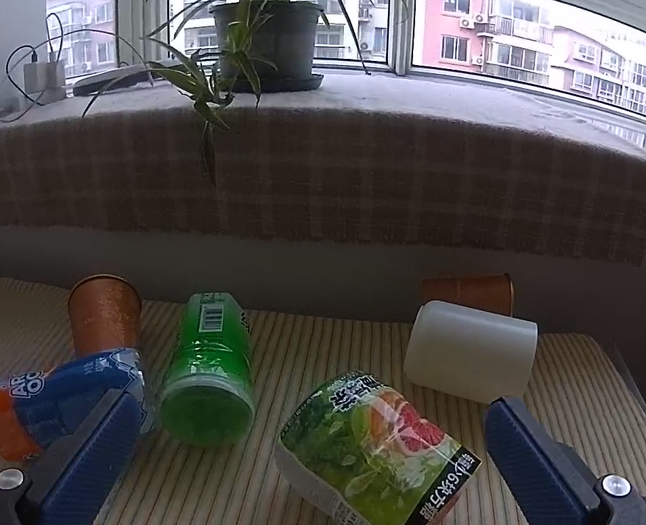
Looking through the camera, pixel x=552, y=124 is about 41 cm away.
The distance between the lens and pixel x=263, y=442 is 28 cm.
Pixel x=304, y=299 is at a depth of 45 cm.
Pixel x=220, y=360 lies at roughly 27 cm from the camera.
From the viewpoint, pixel x=362, y=129 is farther than pixel x=527, y=458 by approximately 29 cm.
